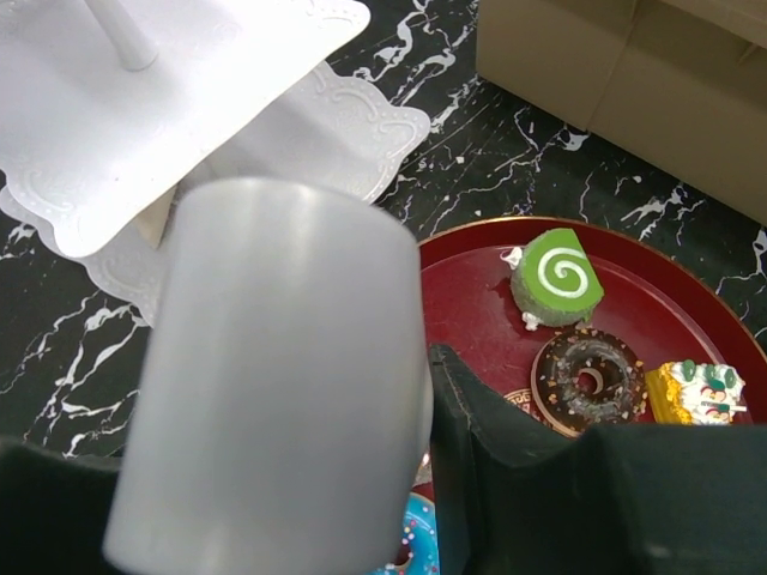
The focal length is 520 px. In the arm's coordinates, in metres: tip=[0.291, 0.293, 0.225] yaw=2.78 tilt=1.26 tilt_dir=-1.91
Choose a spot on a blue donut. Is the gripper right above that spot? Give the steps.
Blue donut: pixel (421, 512)
Going straight down, the gripper lands at: (367, 354)
Gap right in the image ≈ 0.009 m
Gap up in the image ≈ -0.045 m
Image right, in the arm's axes = (cos(yaw), sin(yaw)) = (cos(2.78), sin(2.78)) = (-0.935, 0.354)
Image up, in the arm's axes = (-sin(yaw), cos(yaw)) = (-0.354, -0.935)
Move = gap right × image right + gap up × image up = 0.009 × (-0.935, 0.354) + (-0.045) × (-0.354, -0.935) = (0.008, 0.045) m
Target = tip + move = (0.291, 0.293) + (0.008, 0.045) = (0.299, 0.338) m
Distance to move = √(0.008² + 0.045²) = 0.046 m
Lined up (within 0.02 m)? 0.046 ≥ 0.02, so no
